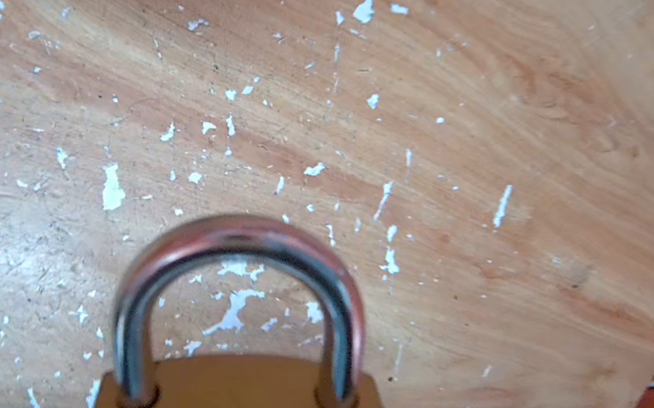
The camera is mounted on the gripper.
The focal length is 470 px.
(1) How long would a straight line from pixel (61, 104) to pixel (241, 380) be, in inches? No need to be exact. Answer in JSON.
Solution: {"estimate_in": 5}
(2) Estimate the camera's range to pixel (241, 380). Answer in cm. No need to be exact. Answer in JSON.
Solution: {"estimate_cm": 8}
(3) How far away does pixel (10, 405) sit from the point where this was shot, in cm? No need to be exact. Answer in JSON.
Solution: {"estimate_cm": 20}
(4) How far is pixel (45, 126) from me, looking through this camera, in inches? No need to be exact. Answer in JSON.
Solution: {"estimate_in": 7}
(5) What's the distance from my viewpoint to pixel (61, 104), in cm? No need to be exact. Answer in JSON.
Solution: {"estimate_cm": 17}
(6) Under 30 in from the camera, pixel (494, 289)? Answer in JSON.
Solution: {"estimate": true}
